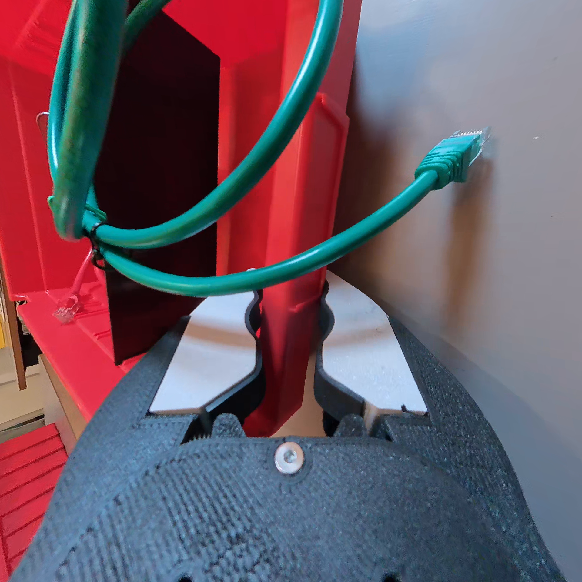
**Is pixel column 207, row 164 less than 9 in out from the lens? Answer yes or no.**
Yes

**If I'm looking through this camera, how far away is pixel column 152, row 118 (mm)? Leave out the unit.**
123

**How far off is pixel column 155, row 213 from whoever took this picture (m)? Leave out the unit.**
0.133

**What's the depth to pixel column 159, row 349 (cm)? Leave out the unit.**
7.9

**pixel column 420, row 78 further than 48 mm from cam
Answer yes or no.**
Yes

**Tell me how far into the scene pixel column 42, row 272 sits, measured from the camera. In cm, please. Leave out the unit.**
24.8

